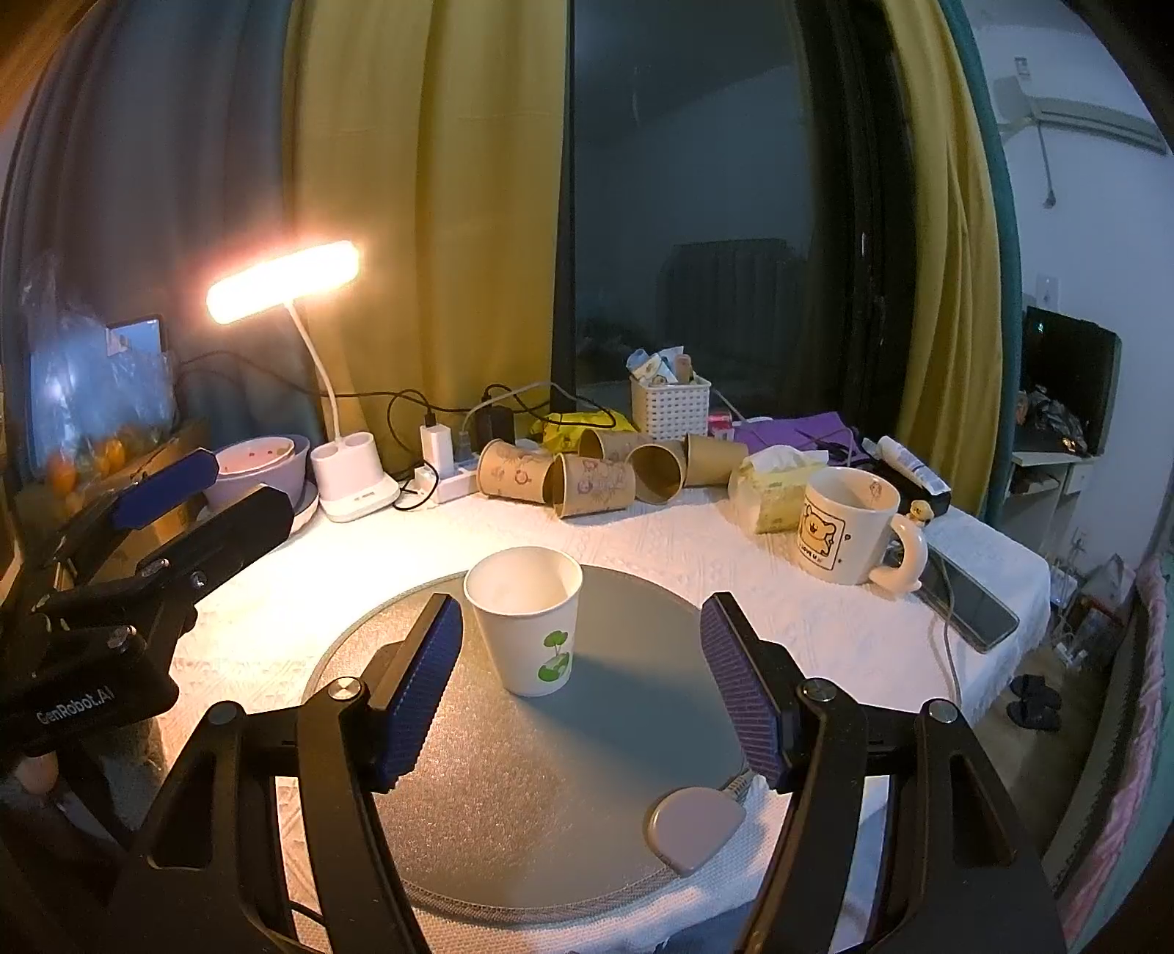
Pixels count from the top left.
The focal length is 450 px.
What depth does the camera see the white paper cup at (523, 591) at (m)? Approx. 0.298 m
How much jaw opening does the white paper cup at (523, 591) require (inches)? Approx. 2.3 in
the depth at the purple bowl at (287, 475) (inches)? Approx. 17.3 in
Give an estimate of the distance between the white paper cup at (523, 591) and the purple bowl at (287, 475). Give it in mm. Approx. 339 mm
